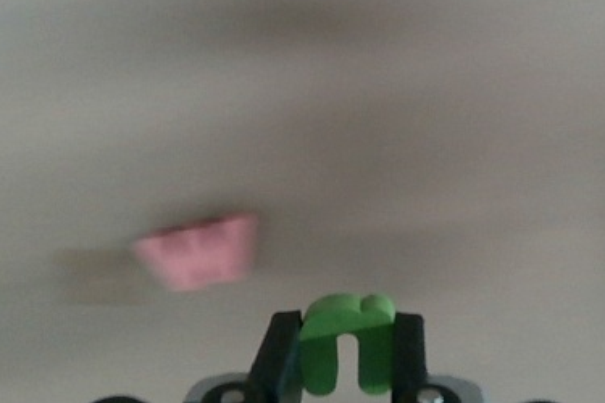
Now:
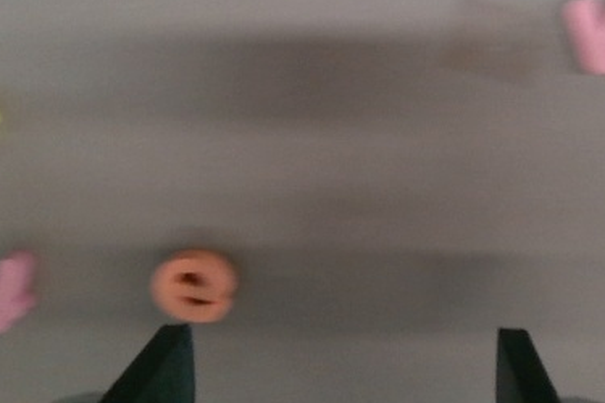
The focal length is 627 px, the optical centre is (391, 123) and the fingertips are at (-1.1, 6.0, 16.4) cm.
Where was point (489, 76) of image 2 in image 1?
[101, 302]
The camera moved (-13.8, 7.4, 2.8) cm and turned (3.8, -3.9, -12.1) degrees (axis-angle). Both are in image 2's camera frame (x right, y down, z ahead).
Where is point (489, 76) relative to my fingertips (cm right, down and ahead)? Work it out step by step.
In image 1: (101, 302)
Lens distortion: small
With the camera's turn undone = (101, 302) rotated by (-3.8, 3.9, 12.1) degrees = (112, 281)
Parallax in x = 112 − 489 = -377 px
Pixels from centre = 112 − 391 = -279 px
Depth = (focal length × move right − pixels from centre × move ahead) / parallax = (627 × (-13.8) − (-279) × 2.8) / (-377) = (-8652.6 − (-781.2)) / (-377) = -7871.4 / (-377) = 20.9 cm
Right of the camera = (x − centre x) × depth / focal length = (489 − 391) × 20.9 / 627 = 3.3 cm
Down from the camera = (y − centre y) × depth / focal length = (76 − 123) × 20.9 / 627 = -1.6 cm
Offset = (right, down, depth) − fingertips = (3.3, -1.6, 20.9) − (-1.1, 6.0, 16.4) = (4.4, -7.6, 4.5) cm
If I closed now, would that point be between the fingertips? no
